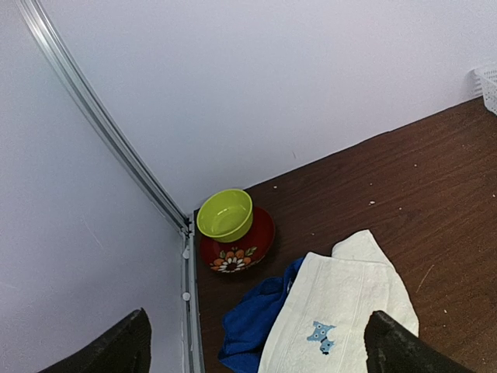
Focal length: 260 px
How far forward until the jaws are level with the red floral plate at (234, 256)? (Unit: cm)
32.0 cm.

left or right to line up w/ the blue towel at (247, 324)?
Left.

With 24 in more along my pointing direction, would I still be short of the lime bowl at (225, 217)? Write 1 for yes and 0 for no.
0

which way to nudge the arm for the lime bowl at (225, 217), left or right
Left.

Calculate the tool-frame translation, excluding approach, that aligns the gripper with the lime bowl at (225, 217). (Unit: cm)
Left: 6.5 cm; down: 17.2 cm.

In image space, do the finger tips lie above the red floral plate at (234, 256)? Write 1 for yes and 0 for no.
0.

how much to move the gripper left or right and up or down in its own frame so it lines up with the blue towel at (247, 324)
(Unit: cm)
Left: 1.4 cm; down: 22.5 cm.

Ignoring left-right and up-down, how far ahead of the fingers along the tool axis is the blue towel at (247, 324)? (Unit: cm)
17.4 cm.

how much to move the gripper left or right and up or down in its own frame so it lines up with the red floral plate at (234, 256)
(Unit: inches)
Left: 1.7 in; down: 8.3 in.

